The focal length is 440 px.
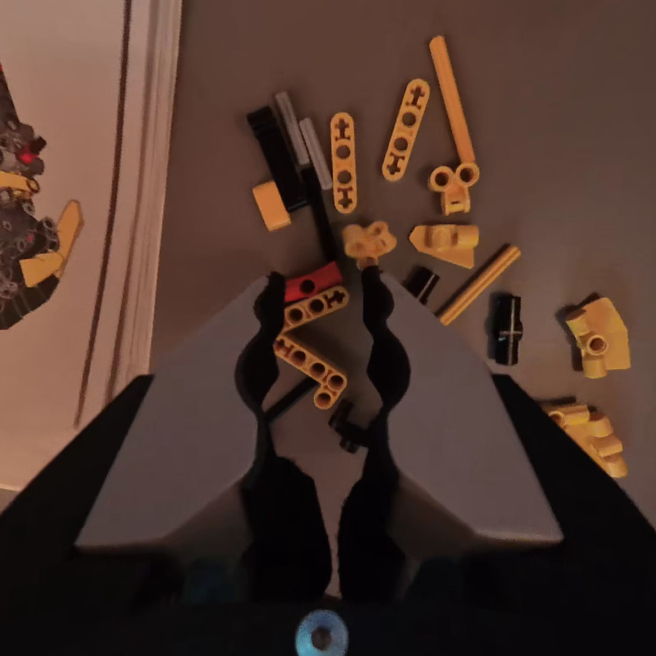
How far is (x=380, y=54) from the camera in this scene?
0.144 m

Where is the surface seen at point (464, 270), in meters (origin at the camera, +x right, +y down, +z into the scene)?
(0.048, -0.021, 0.156)

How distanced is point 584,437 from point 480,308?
0.202ft

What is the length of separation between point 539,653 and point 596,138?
6.03 inches

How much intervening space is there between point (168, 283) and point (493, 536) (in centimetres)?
13.5

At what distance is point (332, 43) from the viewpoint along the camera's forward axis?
144 mm

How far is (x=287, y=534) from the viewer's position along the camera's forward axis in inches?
6.92

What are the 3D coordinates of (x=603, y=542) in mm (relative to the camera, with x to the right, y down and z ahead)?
(40, 31, 64)

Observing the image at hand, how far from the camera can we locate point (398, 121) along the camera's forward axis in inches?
5.64

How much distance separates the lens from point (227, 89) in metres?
0.147

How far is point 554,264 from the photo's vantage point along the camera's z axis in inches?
6.08

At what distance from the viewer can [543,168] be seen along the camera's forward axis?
148 millimetres

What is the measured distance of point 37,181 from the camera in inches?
6.01

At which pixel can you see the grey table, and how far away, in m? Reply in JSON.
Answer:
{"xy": [630, 89], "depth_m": 0.143}
